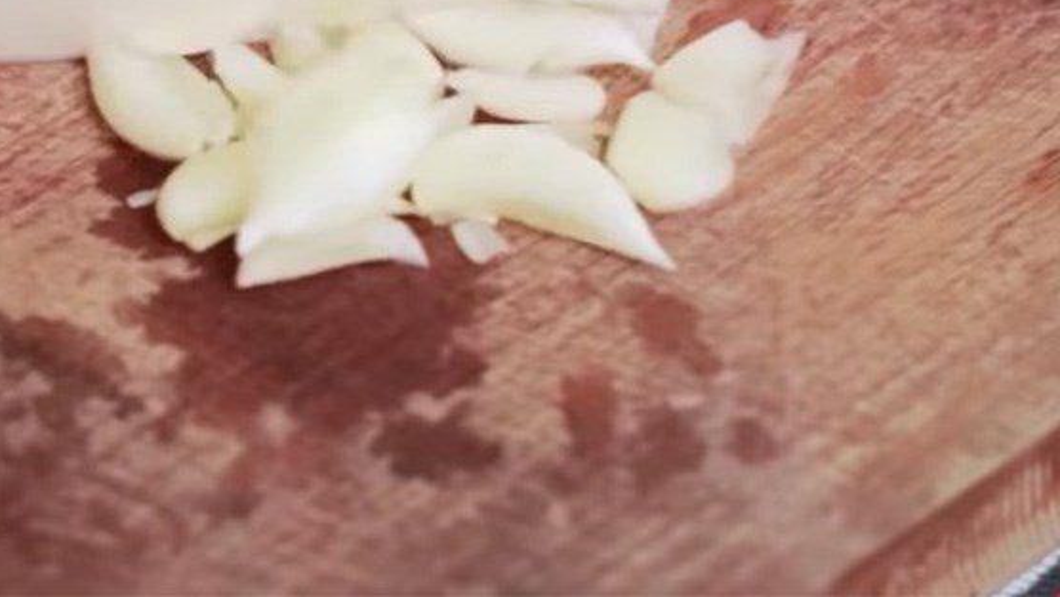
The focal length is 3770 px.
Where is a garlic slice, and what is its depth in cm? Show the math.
Pixel: (532, 187)
Edge pixels: (422, 155), (672, 260)
Apparent size = sqrt((672 - 422)^2 + (260 - 155)^2) = 271 px
Real size ≈ 2.8 cm
Depth = focal length * real size / apparent size = 3770 * 2.8 / 271 = 39.0 cm
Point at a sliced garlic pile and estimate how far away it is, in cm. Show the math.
Pixel: (426, 134)
Edge pixels: (134, 145), (774, 100)
Apparent size = sqrt((774 - 134)^2 + (145 - 100)^2) = 642 px
Real size ≈ 6.7 cm
Depth = focal length * real size / apparent size = 3770 * 6.7 / 642 = 39.3 cm
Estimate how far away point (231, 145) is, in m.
0.39
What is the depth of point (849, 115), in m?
0.41
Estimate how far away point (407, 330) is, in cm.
38.5
